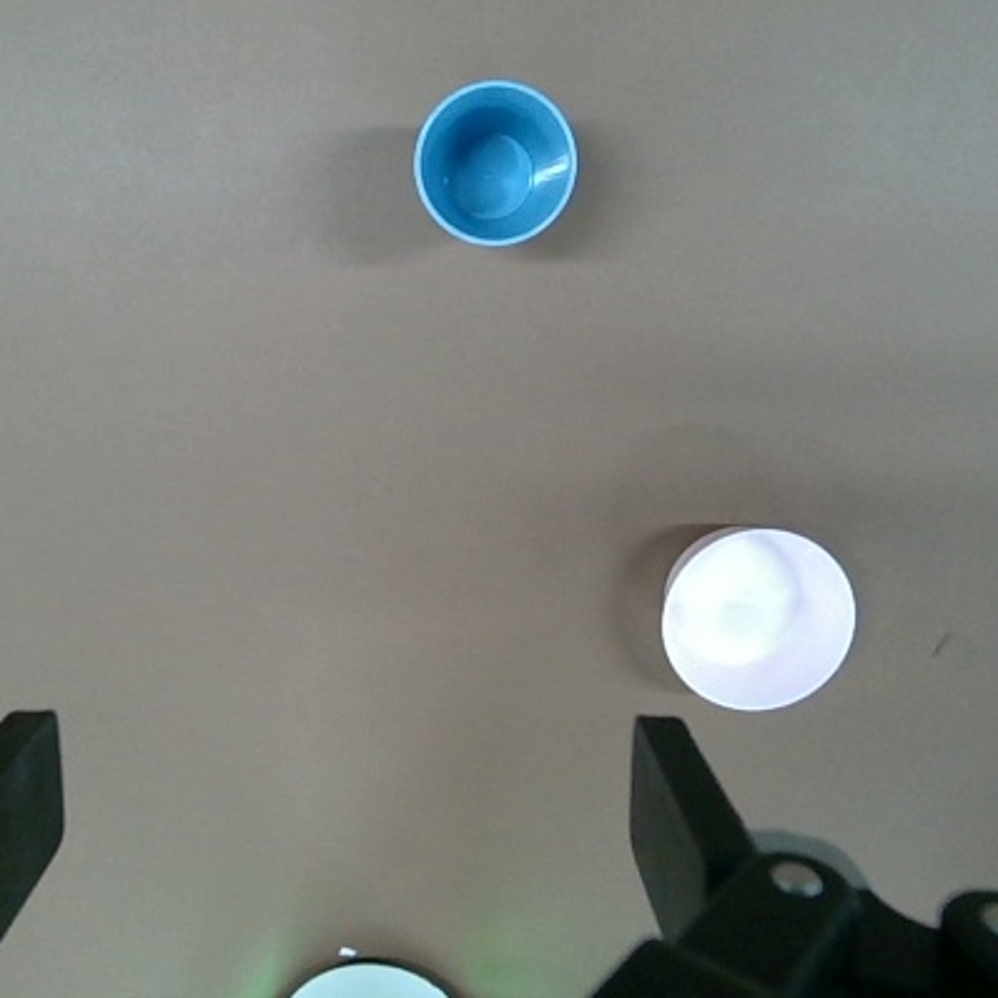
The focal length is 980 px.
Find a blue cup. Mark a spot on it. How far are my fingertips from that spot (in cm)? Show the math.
Where the fingertips would meet: at (345, 774), depth ≈ 16.4 cm
Blue cup: at (495, 146), depth ≈ 57.4 cm
Ahead = object depth − fingertip depth = 57.4 − 16.4 = 41.0 cm
Right of the fingertips ≈ 6.3 cm
Down from the fingertips ≈ -21.6 cm
Total distance = √(ahead² + right² + down²) = √(41.0² + 6.3² + (-21.6)²) = 46.8 cm
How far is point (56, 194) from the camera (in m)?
0.612
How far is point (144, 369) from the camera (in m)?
0.628
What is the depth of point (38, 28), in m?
0.597
